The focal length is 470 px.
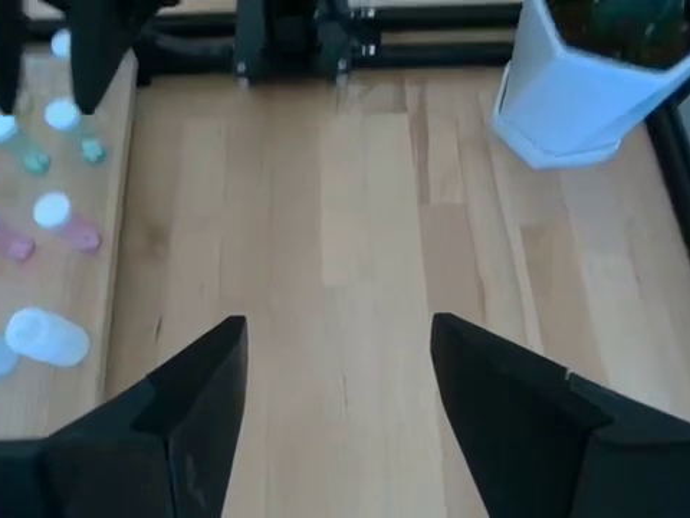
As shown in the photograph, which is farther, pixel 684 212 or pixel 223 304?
pixel 684 212

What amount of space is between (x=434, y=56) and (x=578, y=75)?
7.22 inches

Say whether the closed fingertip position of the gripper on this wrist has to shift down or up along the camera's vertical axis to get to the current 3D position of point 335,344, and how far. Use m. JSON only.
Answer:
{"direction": "down", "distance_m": 0.056}

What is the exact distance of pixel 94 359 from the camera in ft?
1.136

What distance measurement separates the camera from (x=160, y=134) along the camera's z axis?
47.7cm

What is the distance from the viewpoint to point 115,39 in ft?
0.509

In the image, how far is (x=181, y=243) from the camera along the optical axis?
43.3 cm

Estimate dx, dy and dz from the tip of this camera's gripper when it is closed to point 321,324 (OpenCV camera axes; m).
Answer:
(-0.022, 0.040, 0.303)

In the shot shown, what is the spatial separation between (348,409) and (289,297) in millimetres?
109

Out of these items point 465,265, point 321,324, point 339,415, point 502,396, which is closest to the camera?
point 502,396

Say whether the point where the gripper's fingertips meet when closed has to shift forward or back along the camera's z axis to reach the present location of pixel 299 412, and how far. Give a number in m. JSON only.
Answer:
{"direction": "forward", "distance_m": 0.274}

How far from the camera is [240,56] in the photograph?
1.594ft

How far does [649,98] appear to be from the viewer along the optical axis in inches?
14.85

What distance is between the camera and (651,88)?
362mm

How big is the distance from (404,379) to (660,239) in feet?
0.906

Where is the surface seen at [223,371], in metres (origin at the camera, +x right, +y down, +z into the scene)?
(-0.021, 0.019, 0.077)

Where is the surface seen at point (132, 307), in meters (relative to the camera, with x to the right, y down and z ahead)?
(-0.195, 0.044, 0.408)

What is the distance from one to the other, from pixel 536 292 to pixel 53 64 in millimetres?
528

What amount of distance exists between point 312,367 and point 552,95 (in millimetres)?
303

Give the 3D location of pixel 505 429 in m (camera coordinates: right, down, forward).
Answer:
(0.027, 0.029, 0.081)

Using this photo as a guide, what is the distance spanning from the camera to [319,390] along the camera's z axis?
1.284 ft

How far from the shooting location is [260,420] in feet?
1.246

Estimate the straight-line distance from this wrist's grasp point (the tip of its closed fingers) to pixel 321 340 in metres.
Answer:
0.303

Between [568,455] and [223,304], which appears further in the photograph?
[223,304]

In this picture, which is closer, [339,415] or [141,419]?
[141,419]

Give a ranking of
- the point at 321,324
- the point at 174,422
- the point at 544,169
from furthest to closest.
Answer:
the point at 544,169 > the point at 321,324 > the point at 174,422

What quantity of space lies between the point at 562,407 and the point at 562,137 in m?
0.426
